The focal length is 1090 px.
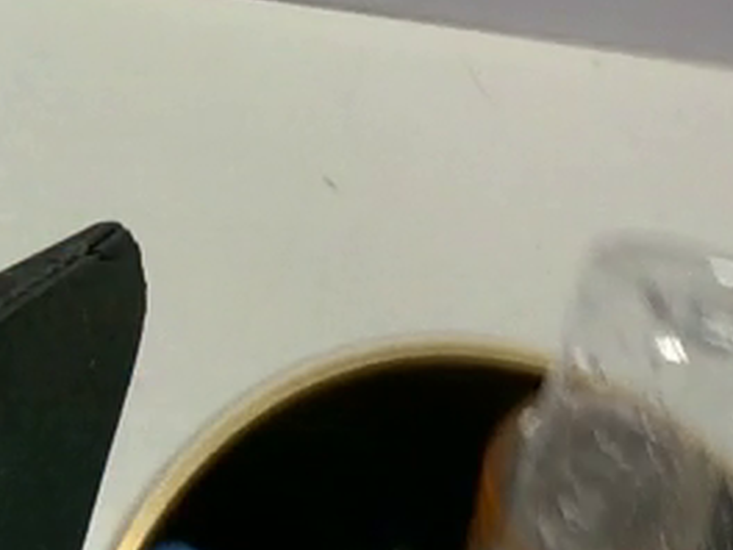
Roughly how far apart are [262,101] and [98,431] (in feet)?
2.007

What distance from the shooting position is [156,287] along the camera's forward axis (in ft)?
2.062

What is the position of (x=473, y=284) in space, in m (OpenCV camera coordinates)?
(0.070, 0.005, 0.711)

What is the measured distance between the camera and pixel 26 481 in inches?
4.73

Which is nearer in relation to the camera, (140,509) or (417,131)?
(140,509)

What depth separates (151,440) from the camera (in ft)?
1.902

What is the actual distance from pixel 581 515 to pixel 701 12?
29.19 inches

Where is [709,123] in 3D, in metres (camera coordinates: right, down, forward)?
(0.294, -0.129, 0.905)

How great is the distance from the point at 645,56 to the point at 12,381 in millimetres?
884

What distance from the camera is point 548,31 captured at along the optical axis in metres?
0.885

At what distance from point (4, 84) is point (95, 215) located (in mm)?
105

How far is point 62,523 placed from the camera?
0.430 feet

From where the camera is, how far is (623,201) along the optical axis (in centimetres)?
80.9

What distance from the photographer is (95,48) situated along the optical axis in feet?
2.329

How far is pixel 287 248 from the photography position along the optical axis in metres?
0.675

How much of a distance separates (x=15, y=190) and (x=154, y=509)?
40.8 cm

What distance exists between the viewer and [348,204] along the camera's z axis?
71.3 centimetres

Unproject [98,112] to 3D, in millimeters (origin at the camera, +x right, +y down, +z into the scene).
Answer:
(-163, -101, 682)

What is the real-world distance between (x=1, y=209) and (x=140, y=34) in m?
0.172
